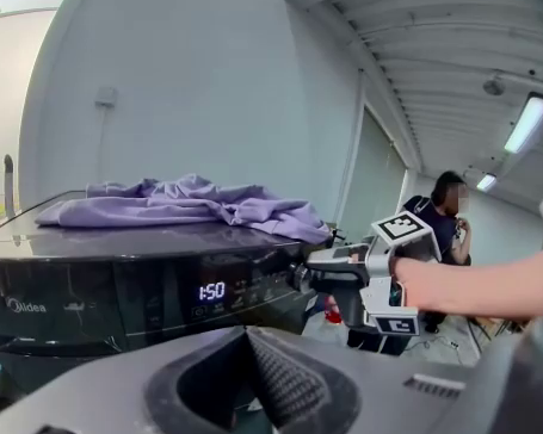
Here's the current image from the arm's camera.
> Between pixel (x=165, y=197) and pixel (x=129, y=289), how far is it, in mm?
~223 mm
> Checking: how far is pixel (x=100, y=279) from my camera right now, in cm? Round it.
~11 cm
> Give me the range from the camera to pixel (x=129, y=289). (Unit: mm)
~129 mm
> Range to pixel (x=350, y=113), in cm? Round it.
~162 cm
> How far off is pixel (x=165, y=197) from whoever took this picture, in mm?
~311 mm
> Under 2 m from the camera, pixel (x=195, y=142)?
yes
